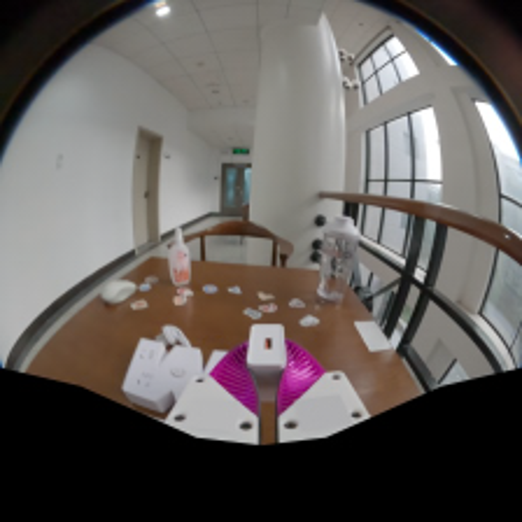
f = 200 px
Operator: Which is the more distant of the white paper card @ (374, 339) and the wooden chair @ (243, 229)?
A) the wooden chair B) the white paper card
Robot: A
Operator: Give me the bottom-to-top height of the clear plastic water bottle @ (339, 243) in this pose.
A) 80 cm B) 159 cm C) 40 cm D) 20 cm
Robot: D
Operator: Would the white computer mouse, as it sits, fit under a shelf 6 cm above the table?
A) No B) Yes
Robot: B
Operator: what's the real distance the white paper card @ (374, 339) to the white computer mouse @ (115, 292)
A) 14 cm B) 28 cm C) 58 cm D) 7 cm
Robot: C
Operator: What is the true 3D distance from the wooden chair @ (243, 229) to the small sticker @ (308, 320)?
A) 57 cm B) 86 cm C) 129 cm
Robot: B
